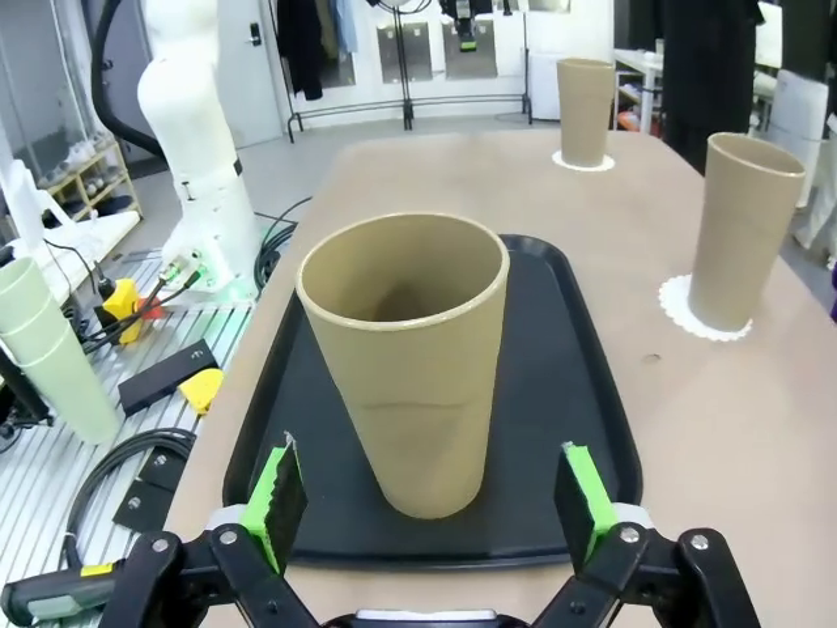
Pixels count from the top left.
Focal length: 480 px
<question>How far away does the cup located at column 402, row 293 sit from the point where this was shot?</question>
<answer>Roughly 24.3 cm</answer>
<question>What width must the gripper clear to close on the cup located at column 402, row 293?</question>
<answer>Roughly 7.3 cm</answer>
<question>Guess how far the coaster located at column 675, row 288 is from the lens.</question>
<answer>Roughly 41.4 cm</answer>
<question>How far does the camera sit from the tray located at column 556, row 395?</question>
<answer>Roughly 32.9 cm</answer>
